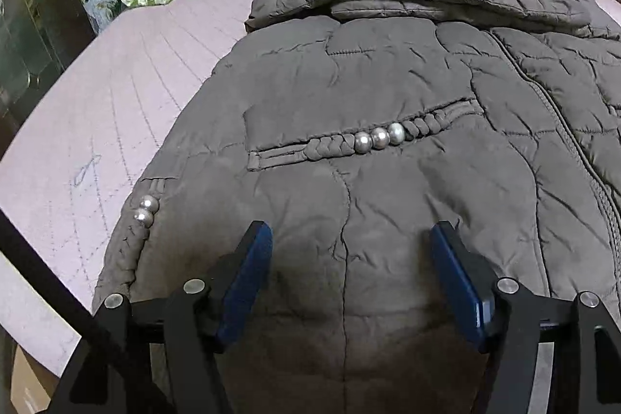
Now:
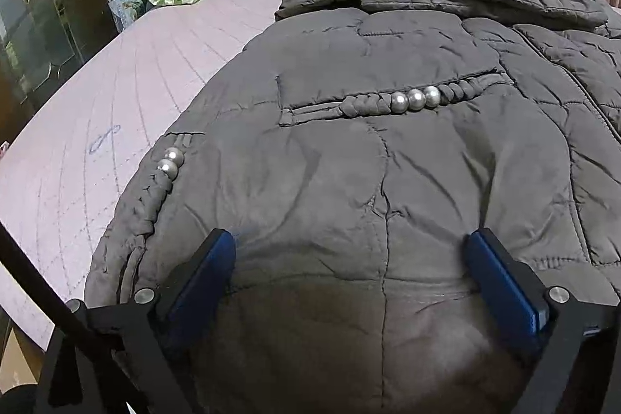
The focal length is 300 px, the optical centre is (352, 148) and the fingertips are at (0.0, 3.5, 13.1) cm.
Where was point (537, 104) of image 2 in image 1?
[506, 137]
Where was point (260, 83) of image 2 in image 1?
[229, 119]
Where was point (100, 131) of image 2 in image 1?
[81, 160]
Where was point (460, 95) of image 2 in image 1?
[425, 131]
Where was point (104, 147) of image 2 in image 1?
[88, 180]
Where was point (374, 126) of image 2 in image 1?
[337, 169]
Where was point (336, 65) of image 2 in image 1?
[303, 97]
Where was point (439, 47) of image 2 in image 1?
[409, 71]
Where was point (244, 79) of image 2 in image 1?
[213, 113]
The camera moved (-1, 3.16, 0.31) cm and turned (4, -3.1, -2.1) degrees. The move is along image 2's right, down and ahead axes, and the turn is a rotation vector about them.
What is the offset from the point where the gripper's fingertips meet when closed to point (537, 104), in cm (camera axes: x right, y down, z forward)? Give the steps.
Same point in image 1: (506, 137)
Lens distortion: too large to triangulate
Depth ≈ 14.1 cm
Right of the camera ≈ 10.2 cm
Down from the camera ≈ -2.4 cm
From the fingertips = (right, down, depth) − fingertips = (10.2, -2.4, 14.1) − (0.0, 3.5, 13.1) = (10.2, -5.9, 1.0) cm
Between the fingers? no
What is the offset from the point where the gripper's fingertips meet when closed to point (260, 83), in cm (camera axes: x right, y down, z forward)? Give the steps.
Same point in image 1: (229, 119)
Lens distortion: small
With the camera's turn undone = (229, 119) rotated by (-4, 3.1, 2.1) degrees = (249, 136)
Disparity in y = 136 − 83 = 53 px
Pixels from centre = 136 − 148 = -12 px
Depth = (focal length × move down − pixels from centre × move ahead) / disparity = (300 × 3.16 − (-12) × 0.31) / 53 = (948 − (-3.72)) / 53 = 951.72 / 53 = 18.0 cm
Right of the camera ≈ -5.8 cm
Down from the camera ≈ -4.1 cm
From the fingertips = (right, down, depth) − fingertips = (-5.8, -4.1, 18.0) − (0.0, 3.5, 13.1) = (-5.8, -7.6, 4.9) cm
Between the fingers? no
